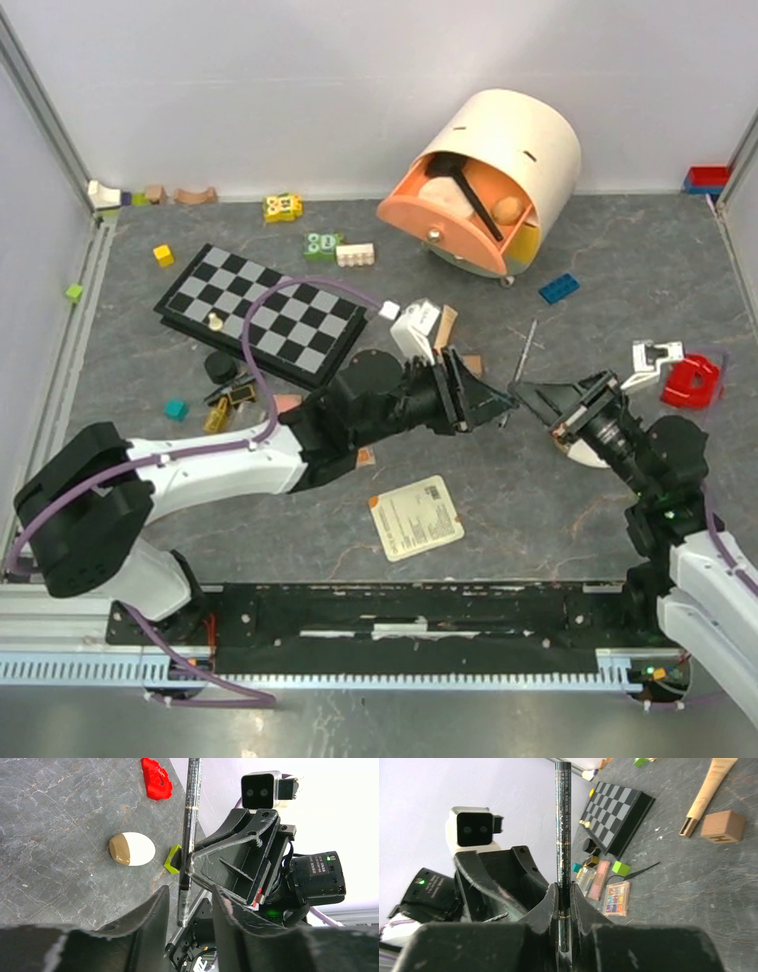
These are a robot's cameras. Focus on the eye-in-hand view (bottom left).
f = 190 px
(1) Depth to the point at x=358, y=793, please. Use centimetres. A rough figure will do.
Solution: The depth is 46cm.
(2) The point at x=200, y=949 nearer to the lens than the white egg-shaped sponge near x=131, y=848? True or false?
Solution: False.
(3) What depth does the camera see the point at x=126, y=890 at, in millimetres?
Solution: Estimated at 333mm.
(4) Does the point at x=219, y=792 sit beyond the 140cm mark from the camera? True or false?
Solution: False.
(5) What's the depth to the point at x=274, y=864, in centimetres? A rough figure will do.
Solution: It's about 19cm away.
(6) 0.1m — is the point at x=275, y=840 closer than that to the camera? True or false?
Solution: False.
